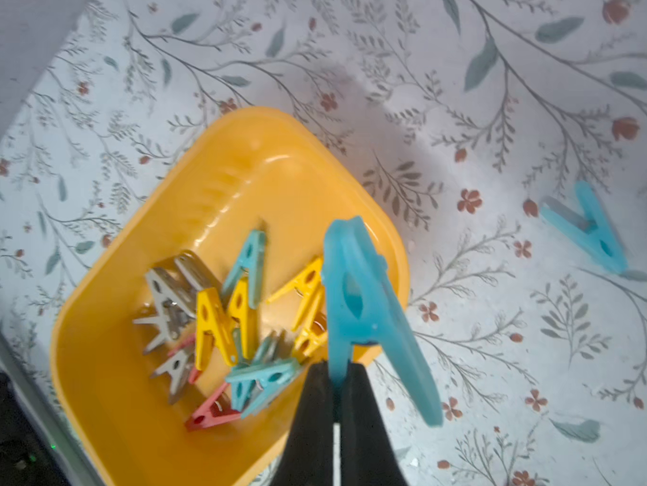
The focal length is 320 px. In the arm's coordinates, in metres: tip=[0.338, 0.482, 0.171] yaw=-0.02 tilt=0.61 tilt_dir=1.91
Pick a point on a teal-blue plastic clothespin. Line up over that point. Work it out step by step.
Teal-blue plastic clothespin: at (358, 297)
Spot straight below the gripper: (385, 297)
Error right in the picture ≈ 0.007 m, after correcting for the viewing angle (in raw pixels, the point is left of the landing spot)
Error up in the picture ≈ 0.025 m
Picture right, in the arm's axes = (cos(yaw), sin(yaw)) = (cos(-0.02), sin(-0.02)) = (1.000, -0.020)
Picture up, in the arm's axes = (-sin(yaw), cos(yaw)) = (0.020, 1.000)
Move = error right × picture right + error up × picture up = 0.007 × (1.000, -0.020) + 0.025 × (0.020, 1.000) = (0.007, 0.025) m
Goal = tip + move = (0.338, 0.482) + (0.007, 0.025) = (0.345, 0.507) m
Distance to move = √(0.007² + 0.025²) = 0.026 m
Lined up already (within 0.02 m)? 0.026 ≥ 0.02, so no
